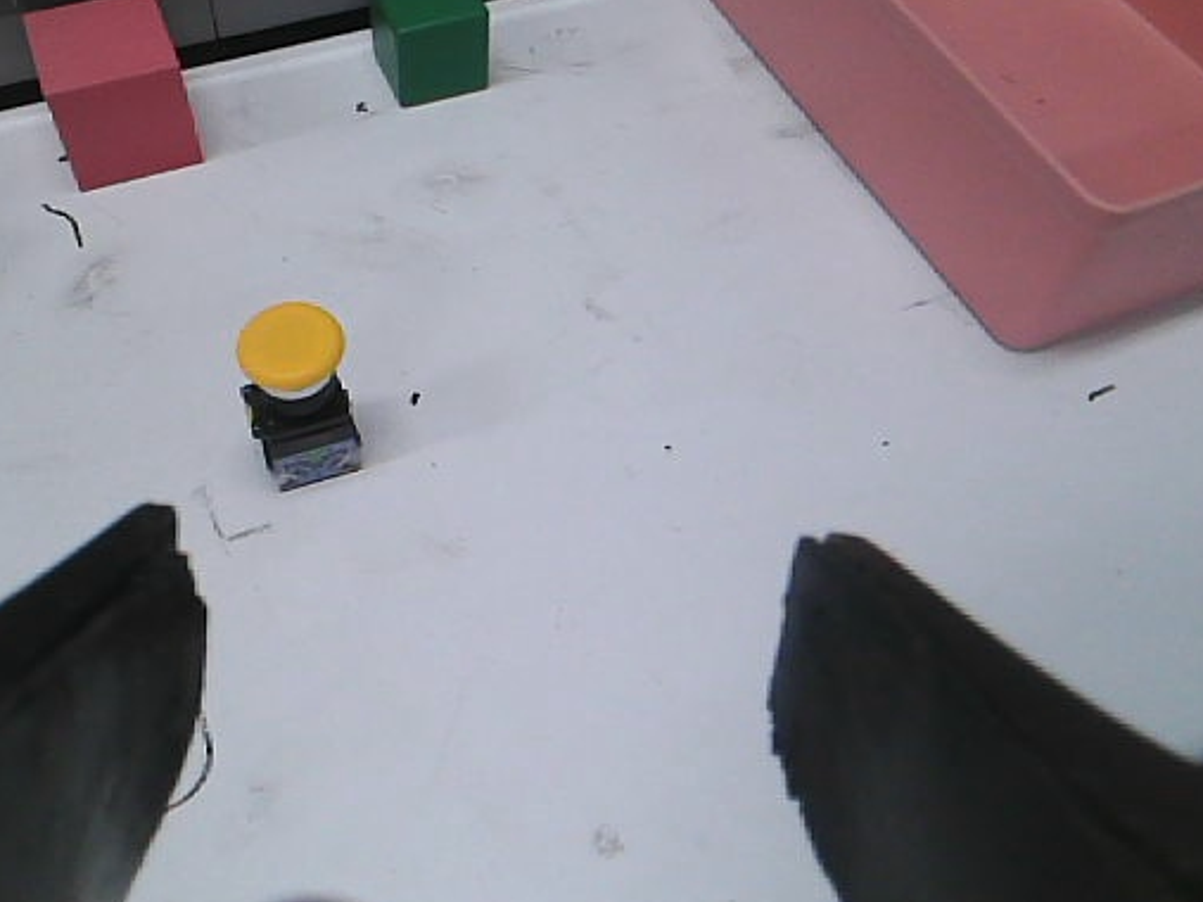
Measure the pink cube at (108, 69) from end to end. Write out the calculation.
Real size ≈ 8.2 cm
Endpoints: (90, 0), (136, 177)
Size in pixels = √((136 − 90)² + (177 − 0)²) = 183 px
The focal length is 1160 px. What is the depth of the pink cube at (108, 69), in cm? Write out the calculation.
Depth = focal length × real size / size in pixels = 1160 × 8.2 / 183 = 52.0 cm
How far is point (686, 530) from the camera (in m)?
0.452
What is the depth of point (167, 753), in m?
0.103
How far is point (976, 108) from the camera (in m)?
0.469
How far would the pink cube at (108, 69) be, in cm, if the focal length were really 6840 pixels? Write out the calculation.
Depth = focal length × real size / size in pixels = 6840 × 8.2 / 183 = 306.5 cm
